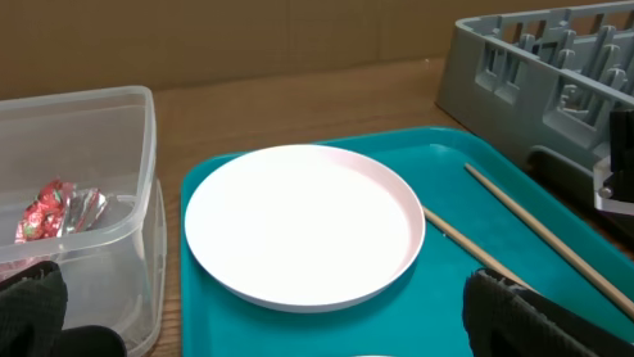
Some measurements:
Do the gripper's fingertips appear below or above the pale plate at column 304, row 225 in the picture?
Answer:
below
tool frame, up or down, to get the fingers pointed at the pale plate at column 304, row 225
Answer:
down
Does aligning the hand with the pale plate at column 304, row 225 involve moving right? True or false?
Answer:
true
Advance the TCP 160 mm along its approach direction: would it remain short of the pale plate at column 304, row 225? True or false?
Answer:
true
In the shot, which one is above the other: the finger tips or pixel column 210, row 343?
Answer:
the finger tips
